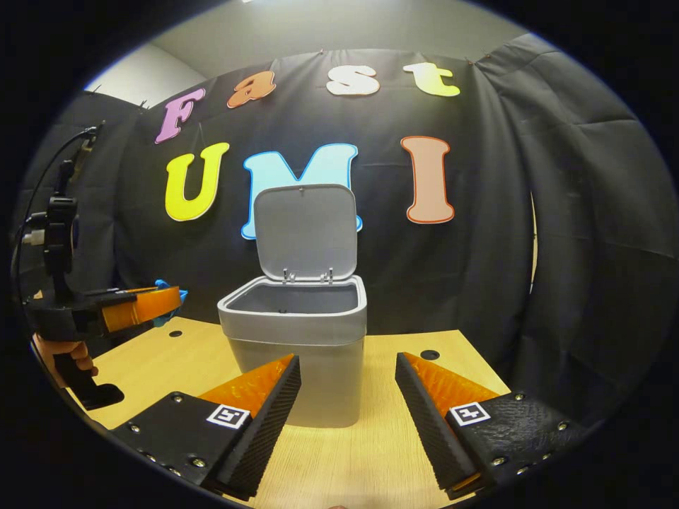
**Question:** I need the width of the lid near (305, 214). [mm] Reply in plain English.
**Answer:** The estimated width of the lid near (305, 214) is 189 mm.

